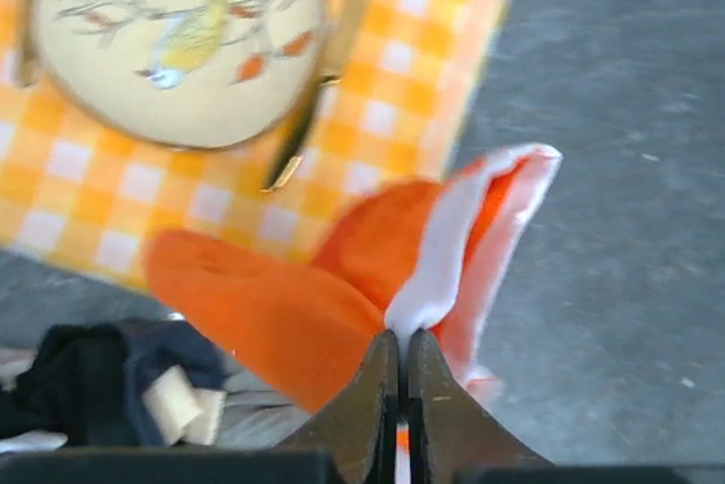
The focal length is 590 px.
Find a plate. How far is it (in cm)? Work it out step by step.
Pixel: (181, 11)
Edges: (32, 25), (324, 25)
Apparent size = 324 − 32 = 292 px
Real size ≈ 20.3 cm
Depth = focal length × real size ÷ apparent size = 590 × 20.3 ÷ 292 = 41.0 cm
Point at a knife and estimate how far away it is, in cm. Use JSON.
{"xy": [338, 45], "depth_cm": 46.2}
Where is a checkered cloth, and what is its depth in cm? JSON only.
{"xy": [23, 174], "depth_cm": 40.3}
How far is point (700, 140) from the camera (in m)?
0.544
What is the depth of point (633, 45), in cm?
53.4
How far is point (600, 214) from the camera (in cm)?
51.4
